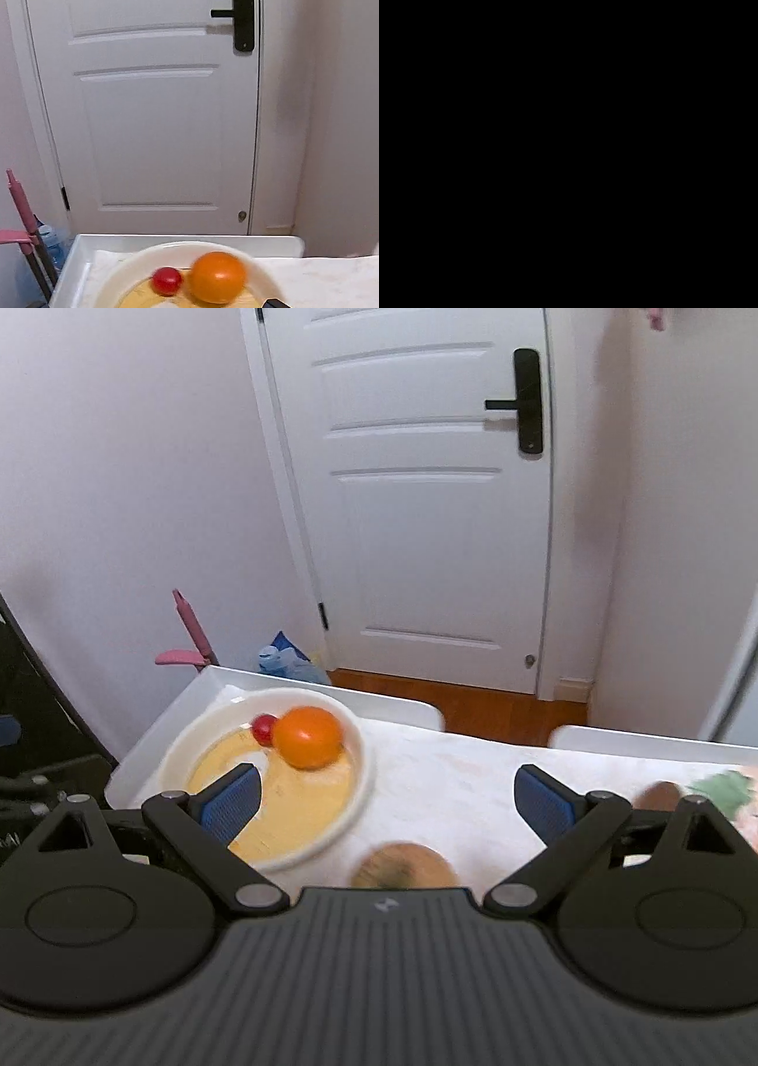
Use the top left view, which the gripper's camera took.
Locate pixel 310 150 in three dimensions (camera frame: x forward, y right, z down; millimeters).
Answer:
(1256, 432, -25)

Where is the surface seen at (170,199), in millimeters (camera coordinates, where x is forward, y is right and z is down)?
(1422, -74, 181)

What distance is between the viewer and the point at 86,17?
1097mm

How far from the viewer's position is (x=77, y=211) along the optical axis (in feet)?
4.754

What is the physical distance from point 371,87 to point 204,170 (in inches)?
29.02

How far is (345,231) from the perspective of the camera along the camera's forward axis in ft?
3.002

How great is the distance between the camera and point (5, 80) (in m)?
1.060

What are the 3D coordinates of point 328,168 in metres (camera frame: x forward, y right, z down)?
(1.073, 0.435, 0.031)

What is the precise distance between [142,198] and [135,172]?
0.122 metres

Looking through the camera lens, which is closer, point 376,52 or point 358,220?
point 376,52

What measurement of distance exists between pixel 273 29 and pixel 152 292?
0.982 m

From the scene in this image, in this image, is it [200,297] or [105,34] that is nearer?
[200,297]

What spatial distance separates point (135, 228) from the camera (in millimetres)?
1490

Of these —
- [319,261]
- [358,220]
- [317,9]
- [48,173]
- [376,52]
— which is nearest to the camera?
[319,261]

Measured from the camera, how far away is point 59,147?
1.310 meters

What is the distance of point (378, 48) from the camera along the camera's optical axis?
700mm

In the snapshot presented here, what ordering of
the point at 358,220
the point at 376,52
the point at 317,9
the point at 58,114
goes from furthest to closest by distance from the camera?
the point at 58,114
the point at 317,9
the point at 358,220
the point at 376,52

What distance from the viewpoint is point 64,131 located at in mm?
1279

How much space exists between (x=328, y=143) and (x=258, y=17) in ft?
1.485

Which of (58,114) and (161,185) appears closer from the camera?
(58,114)

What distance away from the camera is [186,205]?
1432 mm

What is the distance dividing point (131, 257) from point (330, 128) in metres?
0.848

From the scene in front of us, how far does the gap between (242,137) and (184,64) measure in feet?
1.095
